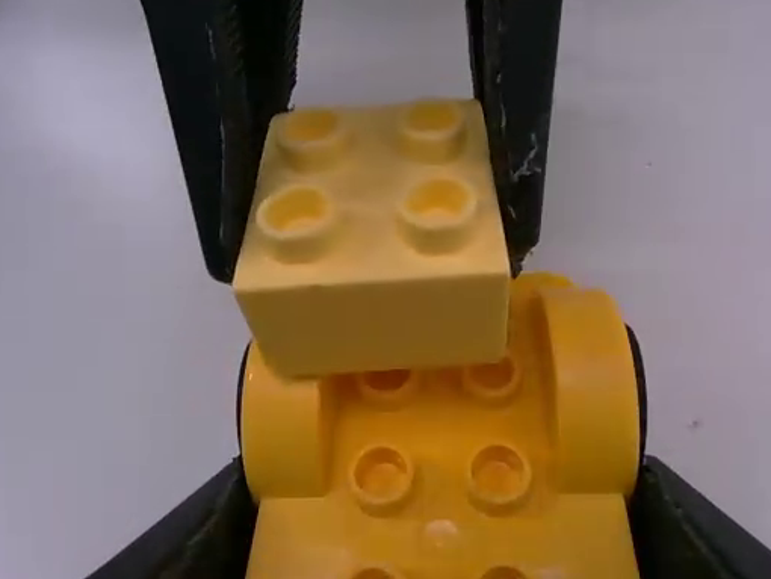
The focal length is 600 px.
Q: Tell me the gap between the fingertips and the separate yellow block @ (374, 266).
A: Around 4.3cm
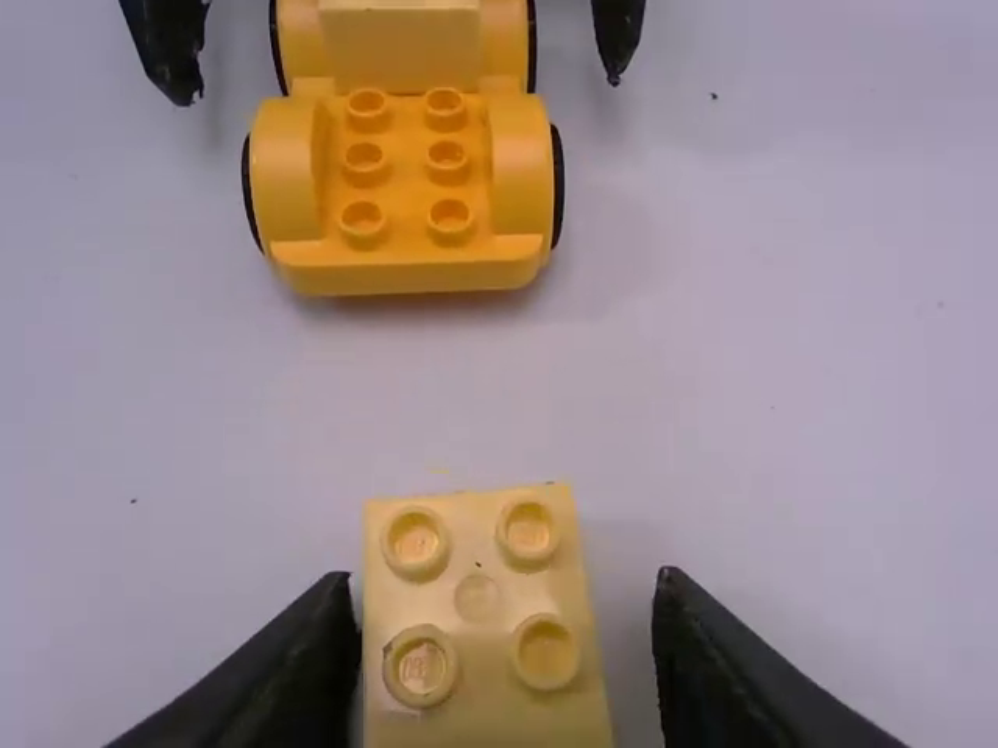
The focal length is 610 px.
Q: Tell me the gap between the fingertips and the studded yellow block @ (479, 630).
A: Around 1.5cm
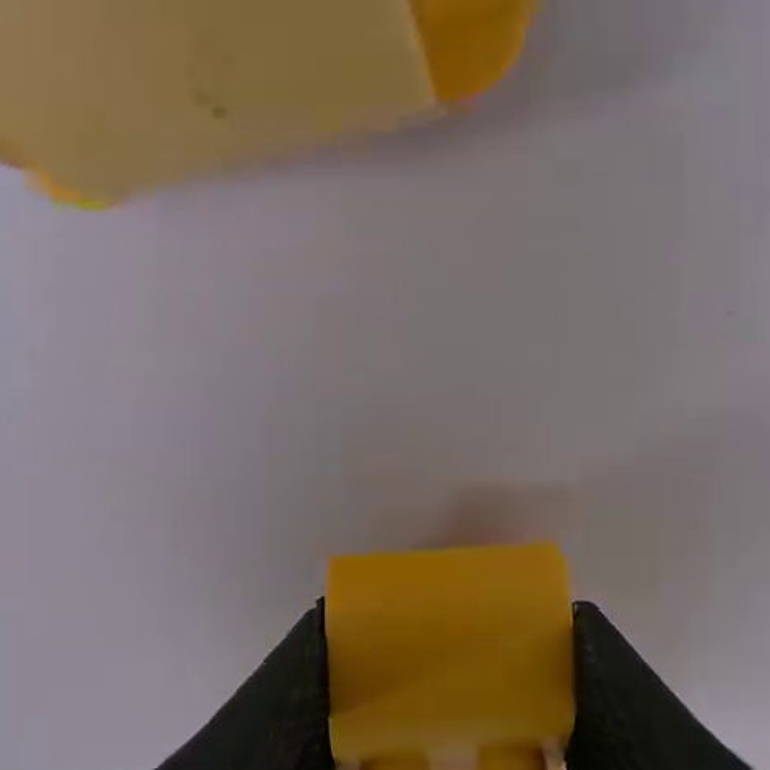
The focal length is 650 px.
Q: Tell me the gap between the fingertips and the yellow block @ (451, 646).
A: Around 1.3cm
